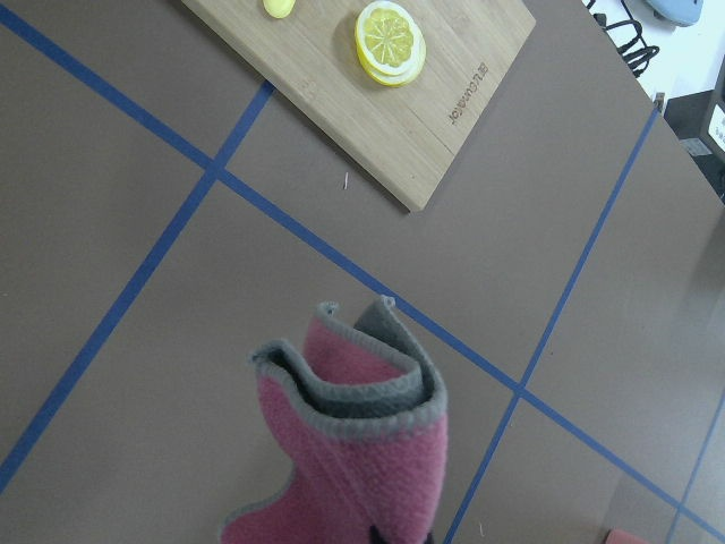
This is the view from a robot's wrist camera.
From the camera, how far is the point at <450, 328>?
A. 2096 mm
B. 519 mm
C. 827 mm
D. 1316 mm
B
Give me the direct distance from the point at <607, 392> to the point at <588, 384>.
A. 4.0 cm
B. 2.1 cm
A
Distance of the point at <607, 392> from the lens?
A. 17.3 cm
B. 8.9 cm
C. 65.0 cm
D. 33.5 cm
C
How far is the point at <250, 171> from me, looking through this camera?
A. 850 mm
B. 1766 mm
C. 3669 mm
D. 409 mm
D
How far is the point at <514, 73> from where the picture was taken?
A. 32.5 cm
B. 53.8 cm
B
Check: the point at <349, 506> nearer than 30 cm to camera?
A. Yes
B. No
A
